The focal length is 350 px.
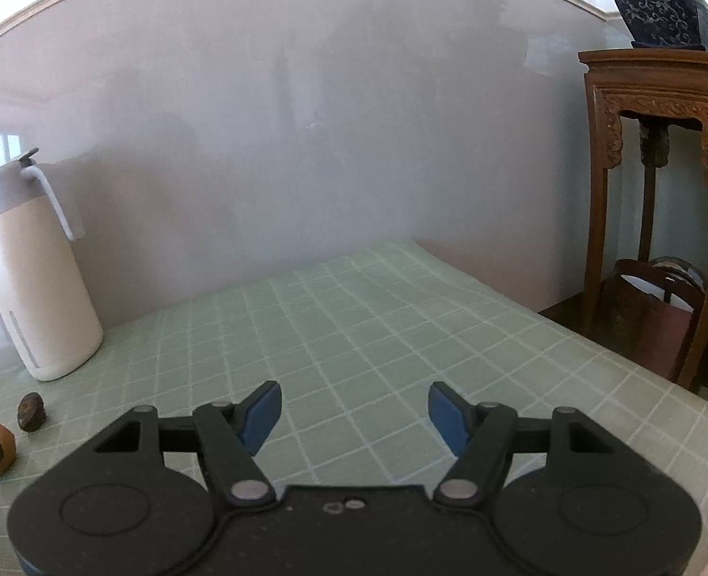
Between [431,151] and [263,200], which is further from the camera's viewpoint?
[431,151]

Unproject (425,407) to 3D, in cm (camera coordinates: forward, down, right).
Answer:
(21.5, 7.6, 4.6)

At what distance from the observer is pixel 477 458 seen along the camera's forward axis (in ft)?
0.21

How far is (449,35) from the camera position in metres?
0.47

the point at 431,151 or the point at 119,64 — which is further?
the point at 431,151

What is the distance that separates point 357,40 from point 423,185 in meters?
0.26

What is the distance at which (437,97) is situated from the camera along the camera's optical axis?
1.661 ft

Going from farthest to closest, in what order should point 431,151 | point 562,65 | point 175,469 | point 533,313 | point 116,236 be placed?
1. point 562,65
2. point 431,151
3. point 116,236
4. point 533,313
5. point 175,469

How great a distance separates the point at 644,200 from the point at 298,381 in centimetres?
88.7

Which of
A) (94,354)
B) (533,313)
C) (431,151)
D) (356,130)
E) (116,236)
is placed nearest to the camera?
(533,313)

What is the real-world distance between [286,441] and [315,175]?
1.231 feet

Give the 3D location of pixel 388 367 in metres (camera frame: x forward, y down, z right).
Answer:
(0.261, 0.060, 0.026)

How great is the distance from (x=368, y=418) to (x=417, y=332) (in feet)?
0.35

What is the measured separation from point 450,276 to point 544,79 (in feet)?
1.76

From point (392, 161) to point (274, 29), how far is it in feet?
0.89

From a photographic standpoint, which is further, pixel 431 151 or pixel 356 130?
pixel 431 151

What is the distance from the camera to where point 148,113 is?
0.37 m

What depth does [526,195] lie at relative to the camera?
2.075 feet

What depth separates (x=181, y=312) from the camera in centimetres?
41.6

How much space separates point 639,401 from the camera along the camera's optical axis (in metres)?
0.17

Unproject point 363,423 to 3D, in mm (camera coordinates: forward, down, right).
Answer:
(212, 85, 6)

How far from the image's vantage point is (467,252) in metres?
0.62

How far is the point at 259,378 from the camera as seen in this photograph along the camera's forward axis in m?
0.27
